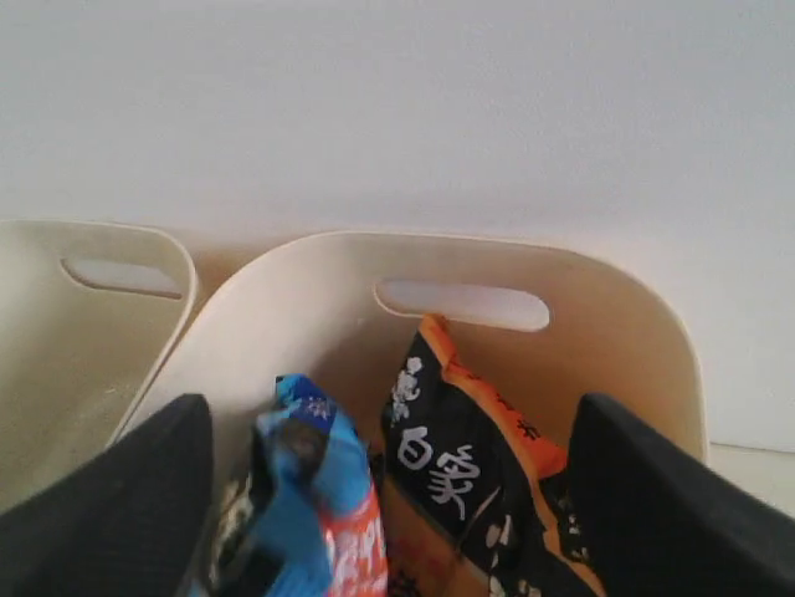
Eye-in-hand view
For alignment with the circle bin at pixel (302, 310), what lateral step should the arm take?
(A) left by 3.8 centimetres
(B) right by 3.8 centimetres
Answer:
(A)
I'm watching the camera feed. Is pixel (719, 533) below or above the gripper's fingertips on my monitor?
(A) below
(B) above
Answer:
(A)
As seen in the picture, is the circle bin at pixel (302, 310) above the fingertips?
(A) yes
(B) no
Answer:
(A)
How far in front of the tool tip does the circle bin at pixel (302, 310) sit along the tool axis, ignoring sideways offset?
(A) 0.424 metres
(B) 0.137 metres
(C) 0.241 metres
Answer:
(B)
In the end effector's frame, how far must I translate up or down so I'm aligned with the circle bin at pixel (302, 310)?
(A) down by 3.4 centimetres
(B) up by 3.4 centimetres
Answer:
(A)
